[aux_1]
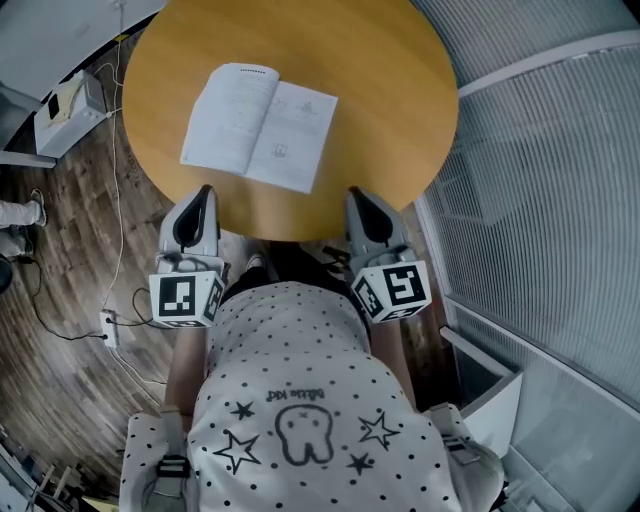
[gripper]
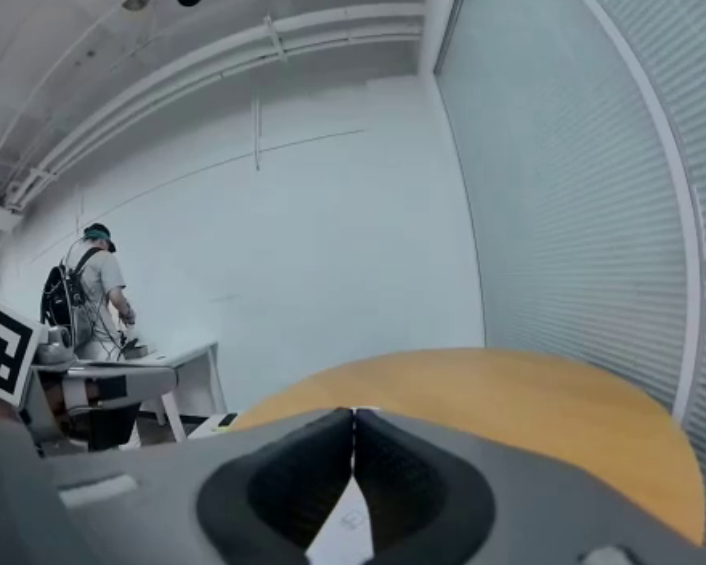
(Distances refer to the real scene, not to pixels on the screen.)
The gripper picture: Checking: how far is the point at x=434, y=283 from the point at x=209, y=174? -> 2.02 meters.
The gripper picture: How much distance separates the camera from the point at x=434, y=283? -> 1.62 meters.
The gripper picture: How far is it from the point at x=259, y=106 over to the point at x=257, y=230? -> 1.14 meters.
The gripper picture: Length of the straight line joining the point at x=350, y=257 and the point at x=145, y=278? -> 1.93 meters.
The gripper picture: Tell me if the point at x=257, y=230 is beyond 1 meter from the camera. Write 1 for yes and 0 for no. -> 1
